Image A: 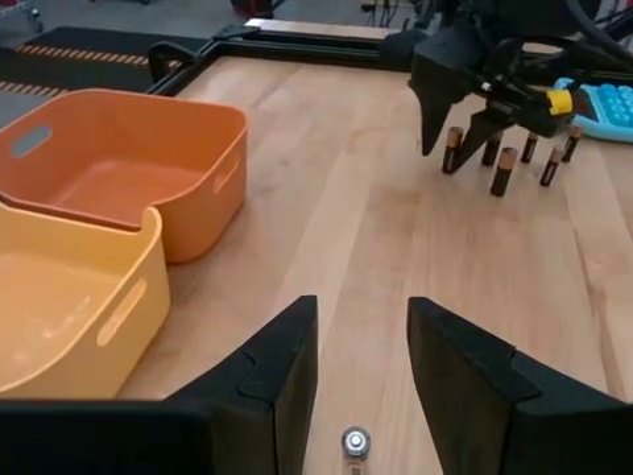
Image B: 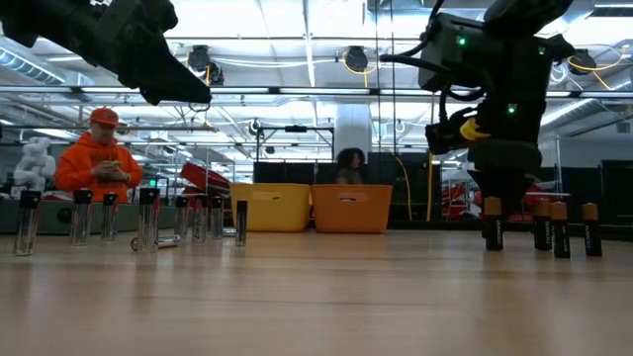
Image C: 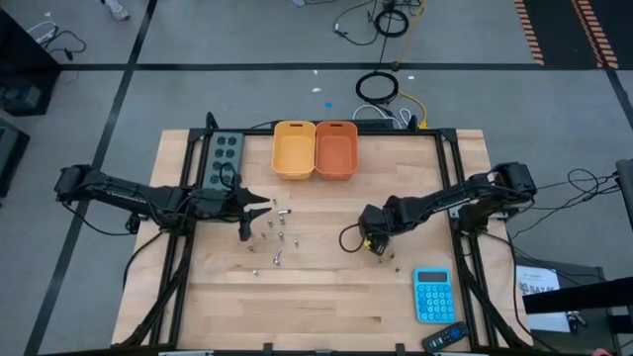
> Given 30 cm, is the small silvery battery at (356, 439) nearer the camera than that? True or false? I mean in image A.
true
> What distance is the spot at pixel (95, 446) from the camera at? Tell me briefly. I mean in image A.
Roughly 4 cm.
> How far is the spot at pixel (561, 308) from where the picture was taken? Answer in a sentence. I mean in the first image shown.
The depth is 31 cm.
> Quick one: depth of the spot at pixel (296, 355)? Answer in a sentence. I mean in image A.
I'd say 7 cm.
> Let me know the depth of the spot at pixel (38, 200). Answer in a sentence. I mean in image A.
The depth is 40 cm.
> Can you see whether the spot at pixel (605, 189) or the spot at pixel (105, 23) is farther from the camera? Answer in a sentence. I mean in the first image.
The spot at pixel (105, 23) is further away.
